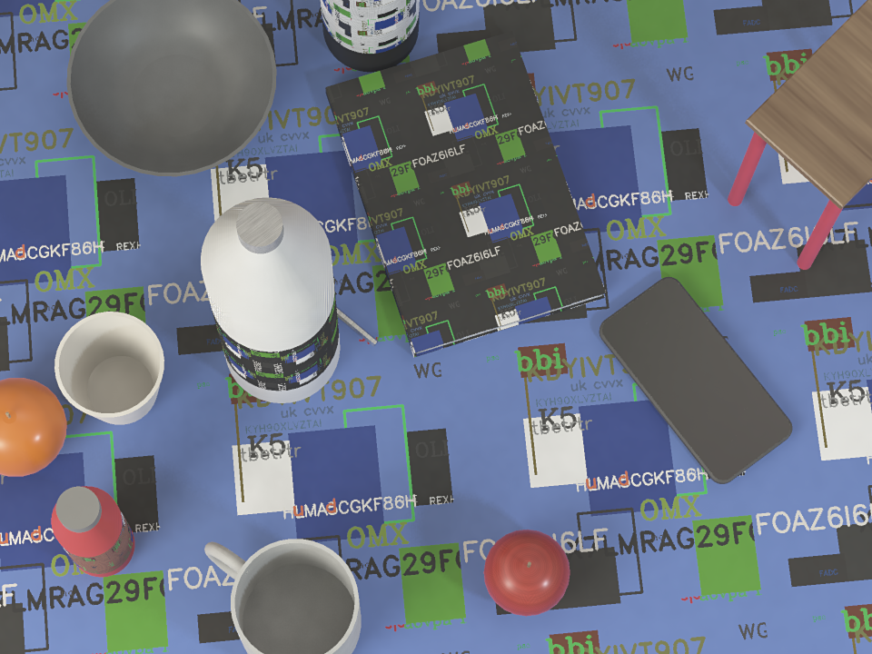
Input: From this vantage point, how far off is pixel column 35, row 442? Tell me briefly.
Output: Looks like 5.9 feet.
Input: Depth of the phone at pixel column 695, row 380 from the viewer? Answer in a sentence.
Output: The phone at pixel column 695, row 380 sits about 6.2 feet away.
Input: Estimate the camera's range to the mug at pixel column 292, row 599. Tell me briefly.
Output: Somewhere near 6.0 feet.
Input: Would you say the bowl at pixel column 171, row 83 lies more than 5 feet from where the camera is? (yes/no)
Output: Yes.
Input: Which lies at a shorter distance from the camera: pixel column 6, row 177 or pixel column 276, row 200? Tell me briefly.
Output: Going with pixel column 276, row 200.
Input: Give me the range from the camera to pixel column 157, row 360. Tell me briefly.
Output: Around 6.0 feet.
Input: What's the camera depth reading for pixel column 396, row 397? Answer in a sentence.
Output: That's 6.2 feet.
